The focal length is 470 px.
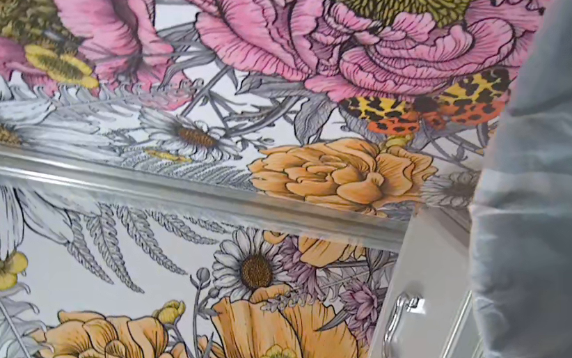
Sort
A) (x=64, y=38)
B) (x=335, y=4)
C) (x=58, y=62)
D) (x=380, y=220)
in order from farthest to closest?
(x=380, y=220) → (x=58, y=62) → (x=64, y=38) → (x=335, y=4)

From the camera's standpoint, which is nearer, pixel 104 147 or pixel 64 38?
pixel 64 38

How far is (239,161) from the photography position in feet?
2.10

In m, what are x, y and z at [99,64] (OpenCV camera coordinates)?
(-0.170, -0.092, 0.479)

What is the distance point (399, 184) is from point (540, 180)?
1.360 ft

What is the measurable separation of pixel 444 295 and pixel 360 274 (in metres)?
0.33

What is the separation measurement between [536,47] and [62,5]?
34.8 cm

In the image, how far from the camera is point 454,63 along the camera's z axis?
1.283ft

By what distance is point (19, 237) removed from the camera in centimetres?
68.0

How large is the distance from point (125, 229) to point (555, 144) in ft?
2.02

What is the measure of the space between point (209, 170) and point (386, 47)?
35.7 cm

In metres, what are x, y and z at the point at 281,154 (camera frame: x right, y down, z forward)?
(-0.003, -0.023, 0.597)

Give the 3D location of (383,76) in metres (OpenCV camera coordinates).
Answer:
(0.086, -0.078, 0.424)

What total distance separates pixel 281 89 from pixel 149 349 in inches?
16.40

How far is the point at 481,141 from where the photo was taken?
0.51 m

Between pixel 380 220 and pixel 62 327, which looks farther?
pixel 380 220

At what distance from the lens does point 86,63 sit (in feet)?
1.58

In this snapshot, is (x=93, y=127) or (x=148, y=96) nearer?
(x=148, y=96)

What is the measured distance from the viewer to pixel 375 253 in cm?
79.0

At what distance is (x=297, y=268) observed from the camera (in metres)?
0.75

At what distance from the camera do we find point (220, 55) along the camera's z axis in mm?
435

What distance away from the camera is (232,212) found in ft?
2.42

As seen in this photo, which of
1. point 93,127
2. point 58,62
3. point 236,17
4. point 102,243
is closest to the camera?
point 236,17
